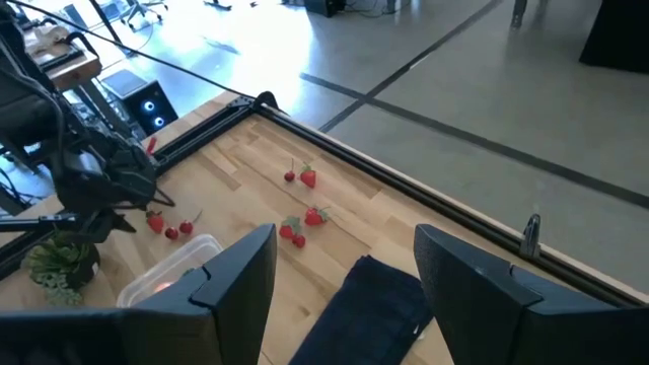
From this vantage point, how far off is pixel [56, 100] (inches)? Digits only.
17.2
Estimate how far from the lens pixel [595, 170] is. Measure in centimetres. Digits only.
162.8
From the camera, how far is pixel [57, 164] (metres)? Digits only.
0.422
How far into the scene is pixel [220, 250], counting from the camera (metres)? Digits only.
0.541
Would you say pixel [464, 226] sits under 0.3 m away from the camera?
No.
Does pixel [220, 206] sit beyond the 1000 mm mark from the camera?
No.
